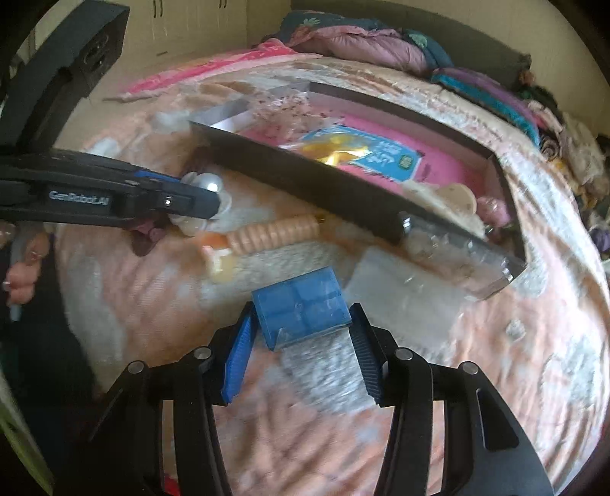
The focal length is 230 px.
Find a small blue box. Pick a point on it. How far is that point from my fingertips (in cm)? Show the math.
Where the fingertips would meet: pixel (305, 315), depth ≈ 12.9 cm
Small blue box: pixel (297, 309), depth ≈ 10.3 cm
Forward = object depth − fingertip depth = 10.3 − 12.9 = -2.6 cm
Right of the fingertips ≈ -0.4 cm
Down from the fingertips ≈ -1.0 cm
Total distance = √(forward² + right² + down²) = √((-2.6)² + (-0.4)² + (-1.0)²) = 2.8 cm
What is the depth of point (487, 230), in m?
0.133
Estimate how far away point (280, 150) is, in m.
0.144
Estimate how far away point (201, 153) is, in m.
0.200
